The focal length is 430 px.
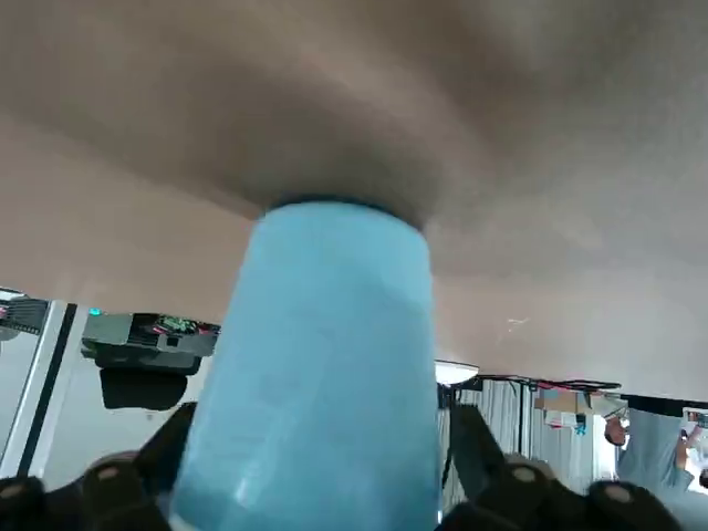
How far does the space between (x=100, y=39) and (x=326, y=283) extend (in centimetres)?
6.6

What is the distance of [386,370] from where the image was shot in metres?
0.10

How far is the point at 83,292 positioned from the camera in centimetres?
42.5

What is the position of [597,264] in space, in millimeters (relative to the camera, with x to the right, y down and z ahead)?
(83, -2, 147)

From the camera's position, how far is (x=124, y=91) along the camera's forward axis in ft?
0.27

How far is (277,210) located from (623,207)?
0.09 meters

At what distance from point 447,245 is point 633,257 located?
0.06 m

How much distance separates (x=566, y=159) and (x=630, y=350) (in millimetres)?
321

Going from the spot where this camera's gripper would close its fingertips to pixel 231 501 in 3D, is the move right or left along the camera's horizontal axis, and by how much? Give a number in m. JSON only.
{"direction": "left", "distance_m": 0.018}

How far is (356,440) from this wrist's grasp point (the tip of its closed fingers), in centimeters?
6.1

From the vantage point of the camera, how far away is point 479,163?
9.2 centimetres

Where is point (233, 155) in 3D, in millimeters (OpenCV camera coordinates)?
(-29, -28, 103)

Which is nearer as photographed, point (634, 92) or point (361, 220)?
point (634, 92)

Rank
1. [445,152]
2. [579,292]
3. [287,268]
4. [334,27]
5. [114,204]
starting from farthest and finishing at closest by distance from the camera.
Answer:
[579,292], [114,204], [287,268], [445,152], [334,27]

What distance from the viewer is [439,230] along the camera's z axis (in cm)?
13.5

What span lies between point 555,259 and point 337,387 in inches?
3.65

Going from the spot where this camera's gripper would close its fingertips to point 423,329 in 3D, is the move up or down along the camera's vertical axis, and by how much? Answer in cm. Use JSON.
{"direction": "up", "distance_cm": 3.5}

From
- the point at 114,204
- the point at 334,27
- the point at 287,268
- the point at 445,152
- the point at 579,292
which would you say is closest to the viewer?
the point at 334,27

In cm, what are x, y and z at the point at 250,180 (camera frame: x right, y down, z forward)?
(-2.9, -2.5, 11.7)

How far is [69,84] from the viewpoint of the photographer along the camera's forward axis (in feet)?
0.27

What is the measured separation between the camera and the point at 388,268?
0.12m

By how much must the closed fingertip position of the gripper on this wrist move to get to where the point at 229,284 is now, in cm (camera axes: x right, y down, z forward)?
(-7.6, -4.2, 12.9)

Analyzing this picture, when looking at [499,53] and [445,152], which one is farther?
[445,152]

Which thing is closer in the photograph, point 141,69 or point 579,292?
point 141,69

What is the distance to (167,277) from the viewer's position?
0.929 feet

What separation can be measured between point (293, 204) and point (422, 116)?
5.9 cm

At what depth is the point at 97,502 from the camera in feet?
0.28
